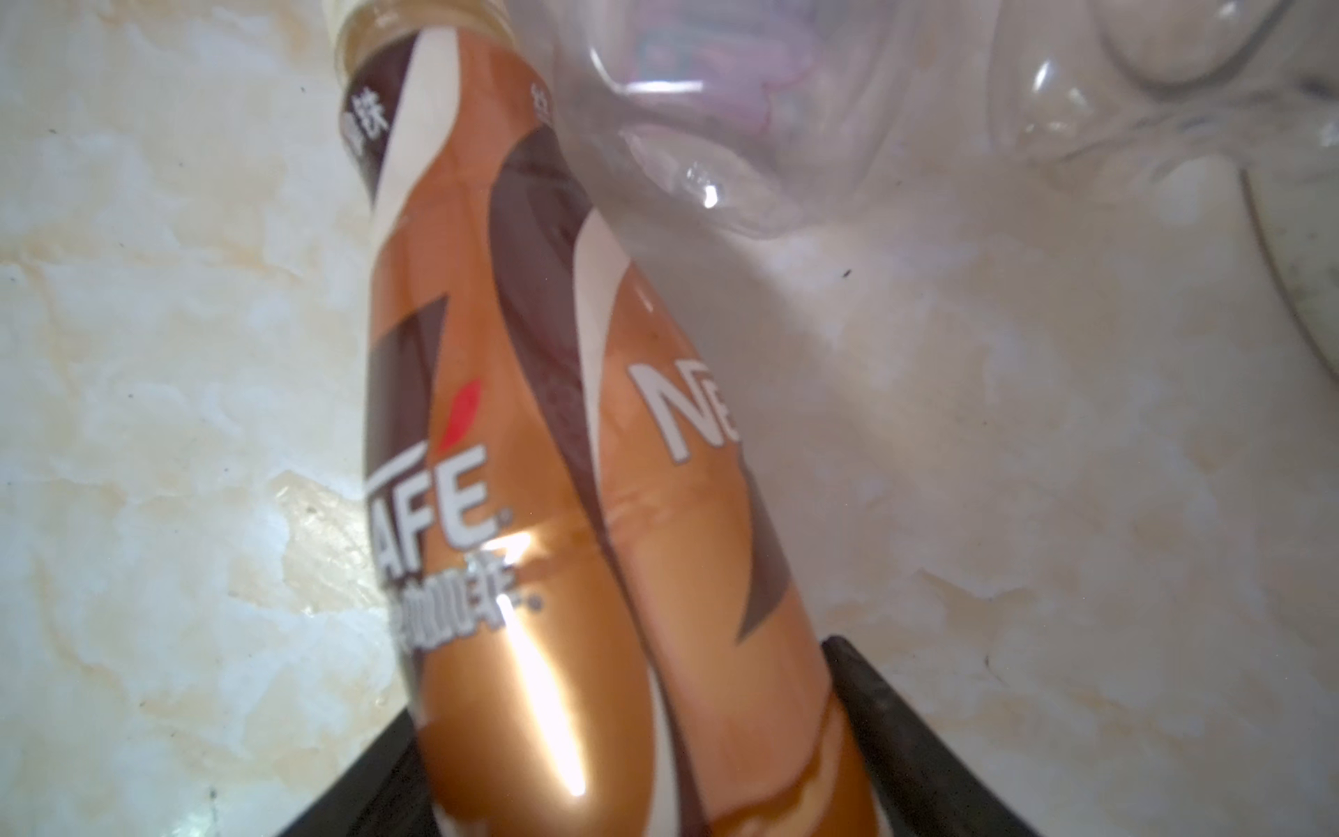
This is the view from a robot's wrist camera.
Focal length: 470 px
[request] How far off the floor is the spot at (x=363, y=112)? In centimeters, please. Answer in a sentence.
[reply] It's 3.4 cm up.
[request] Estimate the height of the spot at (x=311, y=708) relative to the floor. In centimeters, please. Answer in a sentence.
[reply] Its height is 0.0 cm.
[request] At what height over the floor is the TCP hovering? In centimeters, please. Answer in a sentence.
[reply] The tips are 1.5 cm up.
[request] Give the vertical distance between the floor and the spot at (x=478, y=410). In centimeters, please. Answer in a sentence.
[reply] It's 5.4 cm up.
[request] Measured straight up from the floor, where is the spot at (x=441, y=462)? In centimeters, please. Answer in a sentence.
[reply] Its height is 5.4 cm.
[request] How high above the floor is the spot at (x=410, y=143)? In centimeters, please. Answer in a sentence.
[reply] Its height is 3.9 cm.
